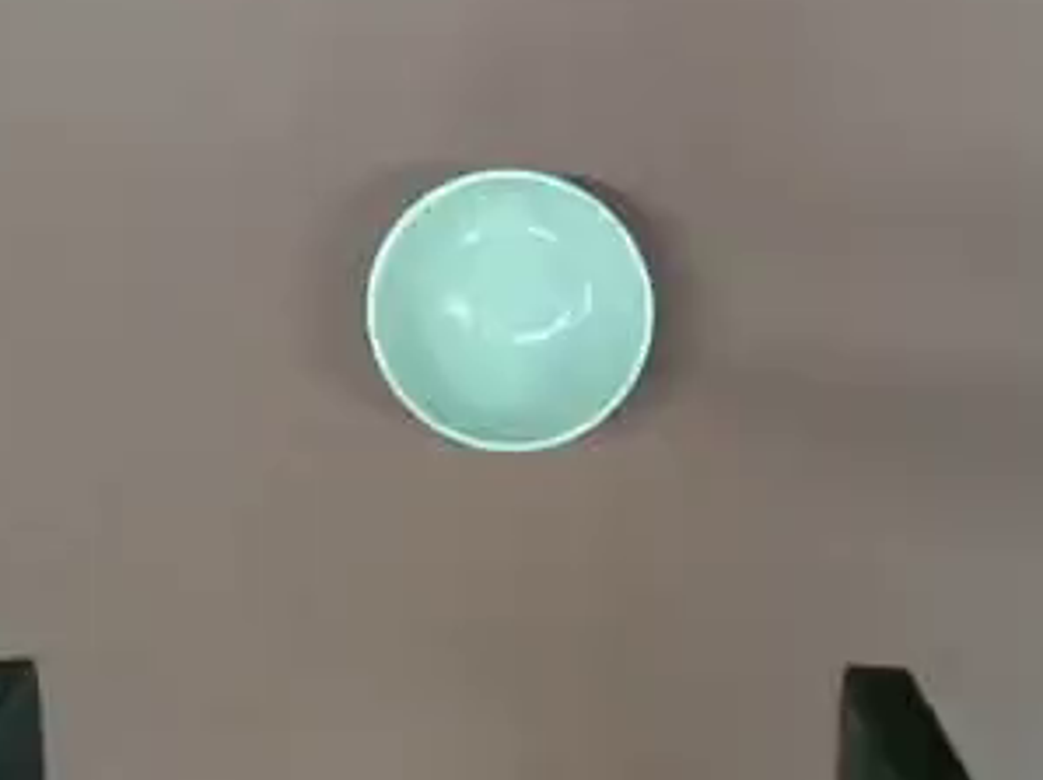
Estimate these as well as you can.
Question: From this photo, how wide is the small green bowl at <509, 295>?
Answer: 12.6 cm

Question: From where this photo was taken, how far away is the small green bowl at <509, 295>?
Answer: 61.9 cm

